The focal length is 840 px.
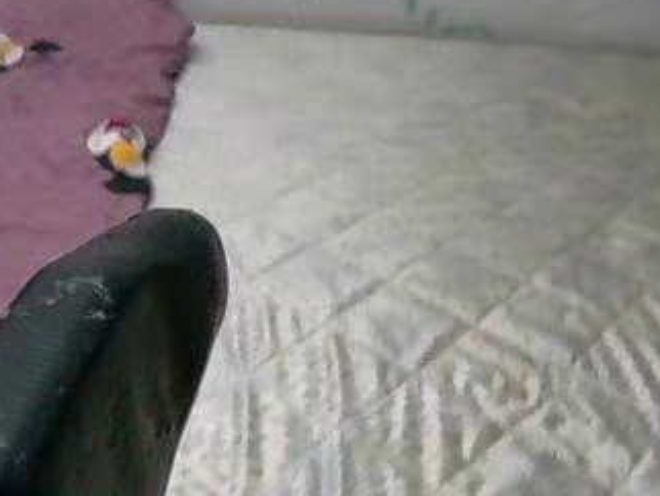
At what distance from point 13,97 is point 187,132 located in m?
0.201

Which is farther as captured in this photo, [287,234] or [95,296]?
[287,234]

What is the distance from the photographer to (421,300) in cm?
79.0

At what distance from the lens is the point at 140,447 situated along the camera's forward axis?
0.083 m

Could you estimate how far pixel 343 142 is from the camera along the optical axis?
105.1 cm

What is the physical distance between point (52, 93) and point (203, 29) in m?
0.370

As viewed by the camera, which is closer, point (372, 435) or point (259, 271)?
point (372, 435)

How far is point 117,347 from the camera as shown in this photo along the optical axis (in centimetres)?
7.5

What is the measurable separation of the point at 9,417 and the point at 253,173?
35.95 inches

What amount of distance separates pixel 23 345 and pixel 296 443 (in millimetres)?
582

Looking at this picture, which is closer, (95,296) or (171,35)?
(95,296)

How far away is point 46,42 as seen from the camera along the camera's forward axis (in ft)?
3.733

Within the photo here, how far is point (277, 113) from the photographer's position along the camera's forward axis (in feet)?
3.631

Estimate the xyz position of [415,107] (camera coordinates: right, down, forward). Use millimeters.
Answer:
(119, -197, 1154)

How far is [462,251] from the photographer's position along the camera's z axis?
0.861m

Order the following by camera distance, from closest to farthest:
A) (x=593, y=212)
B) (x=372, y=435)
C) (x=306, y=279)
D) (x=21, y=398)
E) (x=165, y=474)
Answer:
(x=21, y=398)
(x=165, y=474)
(x=372, y=435)
(x=306, y=279)
(x=593, y=212)

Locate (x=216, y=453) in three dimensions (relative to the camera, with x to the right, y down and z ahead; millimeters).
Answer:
(-80, 148, 627)

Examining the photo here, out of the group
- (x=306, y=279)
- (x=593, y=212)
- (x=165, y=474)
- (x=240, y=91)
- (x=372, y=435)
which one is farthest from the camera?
(x=240, y=91)

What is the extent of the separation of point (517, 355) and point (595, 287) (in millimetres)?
148

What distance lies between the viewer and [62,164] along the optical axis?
2.959 ft

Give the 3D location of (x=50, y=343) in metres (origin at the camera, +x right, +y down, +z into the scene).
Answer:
(-0.022, 0.008, 0.071)

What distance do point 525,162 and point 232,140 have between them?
366mm

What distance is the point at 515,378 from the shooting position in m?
0.706
